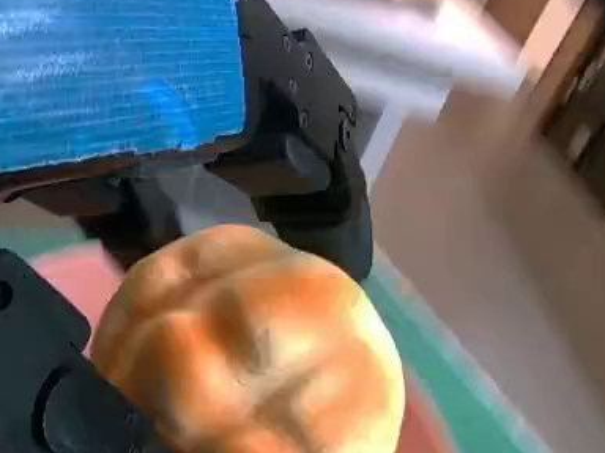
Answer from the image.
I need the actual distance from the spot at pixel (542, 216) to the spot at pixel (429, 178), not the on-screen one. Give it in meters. It comes to 0.519 meters.
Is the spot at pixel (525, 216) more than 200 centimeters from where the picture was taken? yes
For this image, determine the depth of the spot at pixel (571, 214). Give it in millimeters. 2845 millimeters.
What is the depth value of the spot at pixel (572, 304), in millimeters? That's 2213 millimeters.
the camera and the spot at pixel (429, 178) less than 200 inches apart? yes
